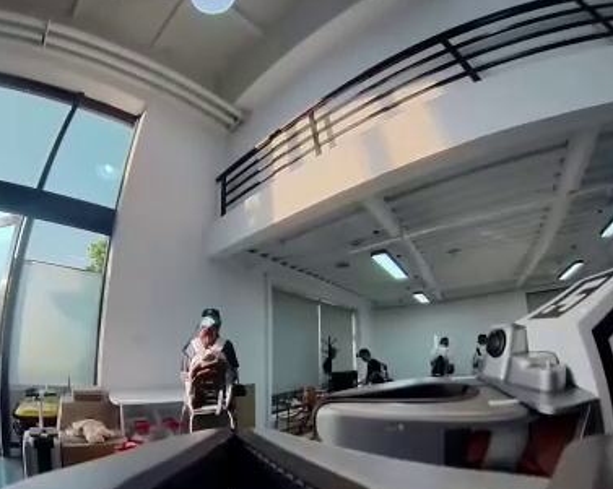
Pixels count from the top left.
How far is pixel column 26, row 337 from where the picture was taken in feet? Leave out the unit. 3.7
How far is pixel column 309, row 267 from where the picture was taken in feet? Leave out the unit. 13.2
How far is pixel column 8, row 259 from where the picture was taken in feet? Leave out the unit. 3.9
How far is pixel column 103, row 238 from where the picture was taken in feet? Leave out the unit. 6.7
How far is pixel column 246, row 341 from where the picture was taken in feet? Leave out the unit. 9.4
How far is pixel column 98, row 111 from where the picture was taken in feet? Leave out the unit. 7.9
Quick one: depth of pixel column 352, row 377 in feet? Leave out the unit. 13.4
